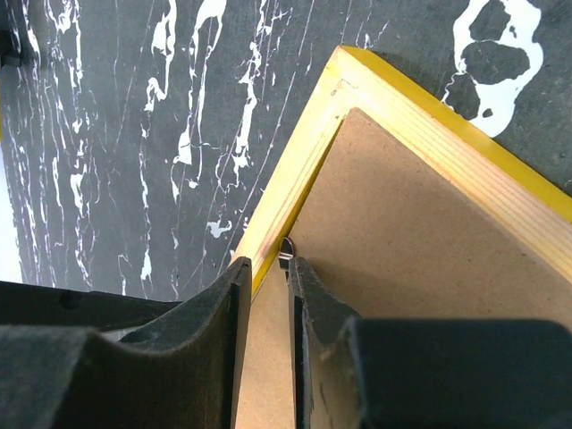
Is pixel (345, 276) more than 20 centimeters from where the picture was taken? True or false? false
Tell me the distance from the viewpoint to pixel (519, 69). No need to be exact. approx. 10 centimeters
Between pixel (421, 247) and pixel (273, 76), what's closest to the camera? pixel (421, 247)
What's the camera depth reading for pixel (284, 108)? No need to be exact. approx. 16 centimeters
So how far away from us is pixel (276, 180) in this picture? No need to be exact. approx. 15 centimeters
i need the depth for pixel (191, 400)
No need to be exact. approx. 7 centimeters
Find the real distance, not the image one, between pixel (276, 180) and pixel (191, 400). No need to be exact. approx. 10 centimeters
How far would I have to move to get from pixel (519, 69) to pixel (273, 76) in a straight line? No need to be exact. approx. 9 centimeters
